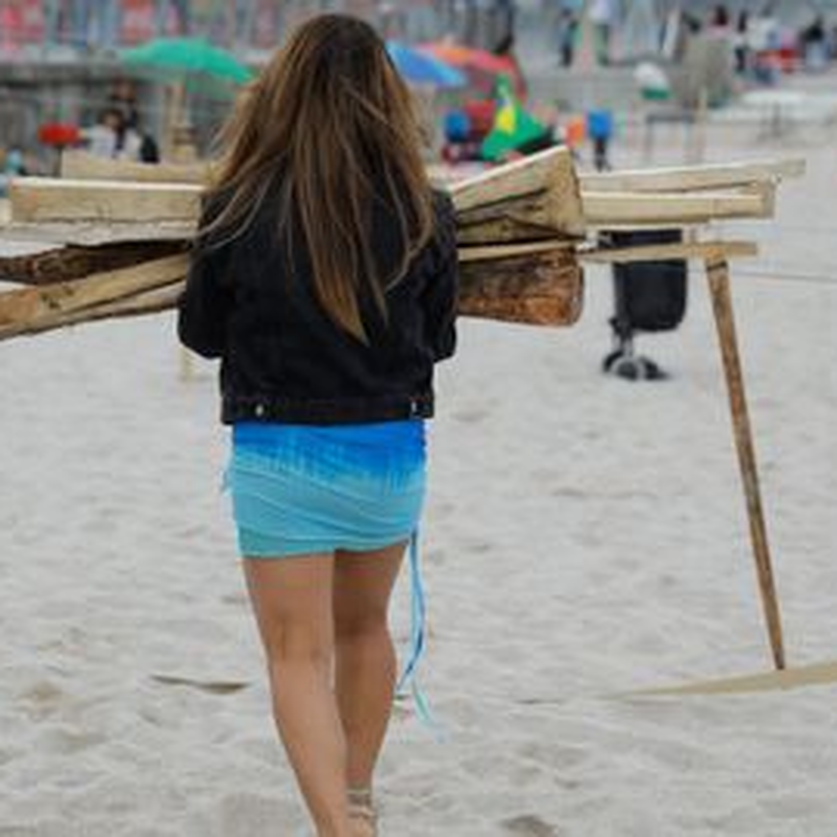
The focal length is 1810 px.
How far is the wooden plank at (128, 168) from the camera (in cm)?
346.1
